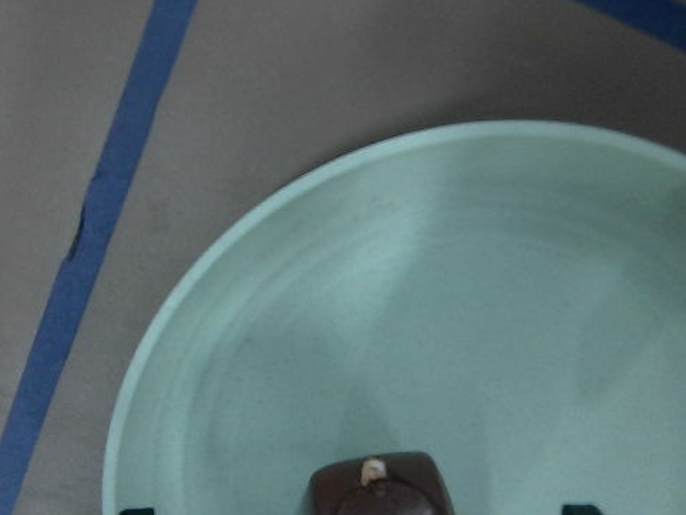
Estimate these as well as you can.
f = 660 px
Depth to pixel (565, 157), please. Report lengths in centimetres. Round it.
17 cm.

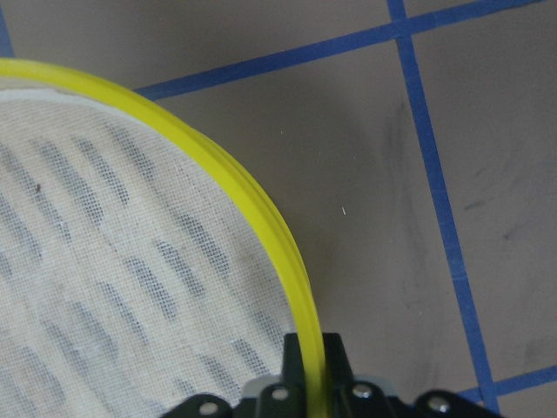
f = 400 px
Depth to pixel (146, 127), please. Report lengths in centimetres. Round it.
15 cm.

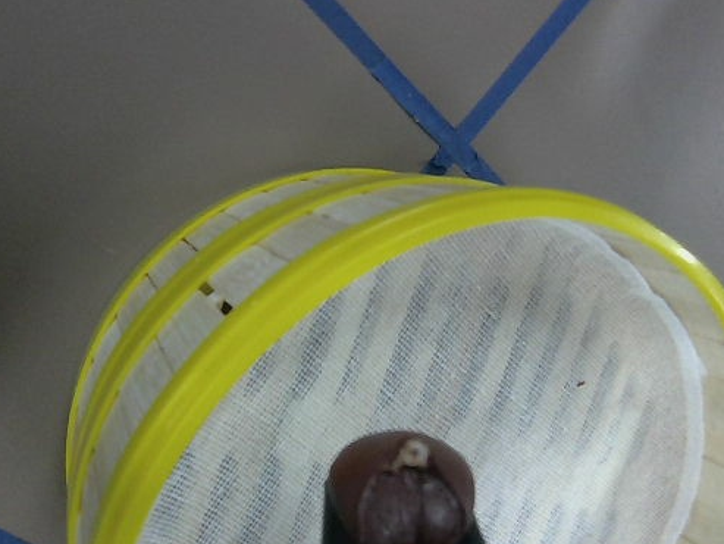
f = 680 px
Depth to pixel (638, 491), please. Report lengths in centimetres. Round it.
26 cm.

